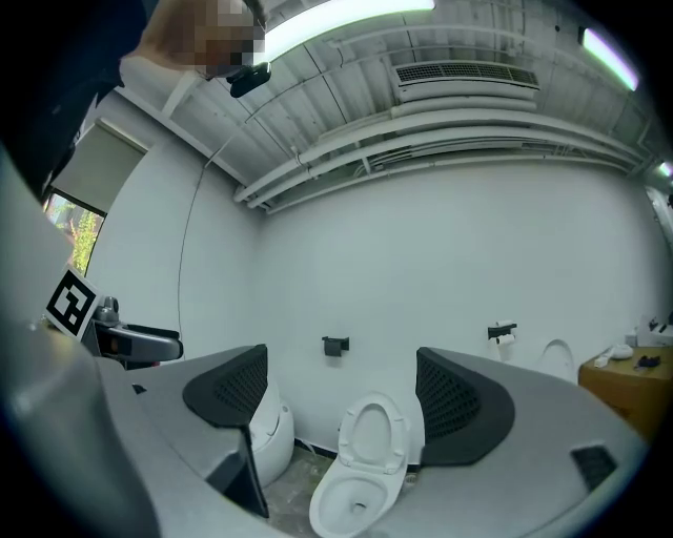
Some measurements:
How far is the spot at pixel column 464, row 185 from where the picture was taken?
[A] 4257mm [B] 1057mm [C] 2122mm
[B] 1057mm

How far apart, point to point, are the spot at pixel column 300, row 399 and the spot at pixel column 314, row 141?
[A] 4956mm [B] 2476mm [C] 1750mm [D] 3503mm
[B] 2476mm

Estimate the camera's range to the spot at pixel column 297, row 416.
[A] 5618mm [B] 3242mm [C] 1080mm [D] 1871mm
[C] 1080mm

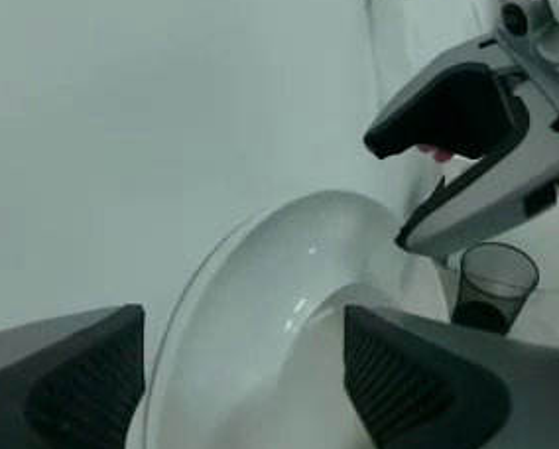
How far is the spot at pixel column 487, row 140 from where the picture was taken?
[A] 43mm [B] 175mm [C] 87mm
[B] 175mm

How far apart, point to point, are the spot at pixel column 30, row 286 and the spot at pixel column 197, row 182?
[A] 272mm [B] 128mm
[A] 272mm

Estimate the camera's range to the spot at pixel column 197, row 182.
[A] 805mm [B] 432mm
[B] 432mm

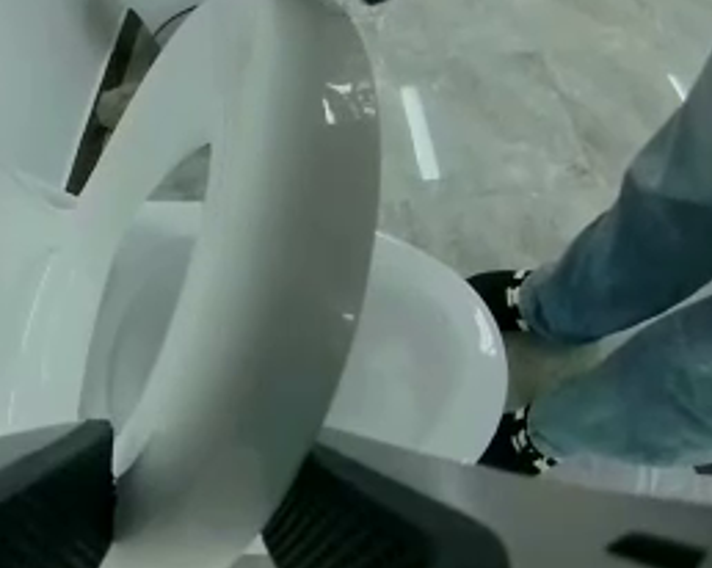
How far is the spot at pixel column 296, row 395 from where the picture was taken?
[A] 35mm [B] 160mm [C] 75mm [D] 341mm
[C] 75mm

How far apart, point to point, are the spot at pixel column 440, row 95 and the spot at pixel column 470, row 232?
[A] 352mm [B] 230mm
[A] 352mm

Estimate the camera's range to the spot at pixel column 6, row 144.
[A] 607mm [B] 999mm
[A] 607mm

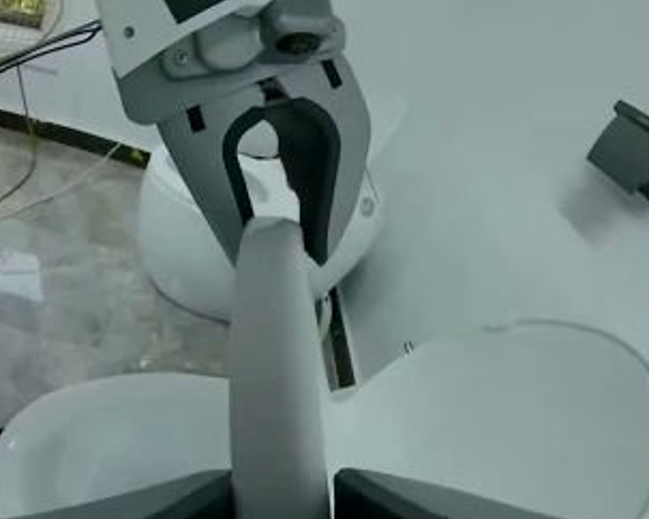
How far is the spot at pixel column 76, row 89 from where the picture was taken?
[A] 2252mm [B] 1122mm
[B] 1122mm

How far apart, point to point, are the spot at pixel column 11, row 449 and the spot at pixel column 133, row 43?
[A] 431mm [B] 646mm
[A] 431mm

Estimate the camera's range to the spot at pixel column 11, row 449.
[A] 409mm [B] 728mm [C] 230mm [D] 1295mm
[C] 230mm

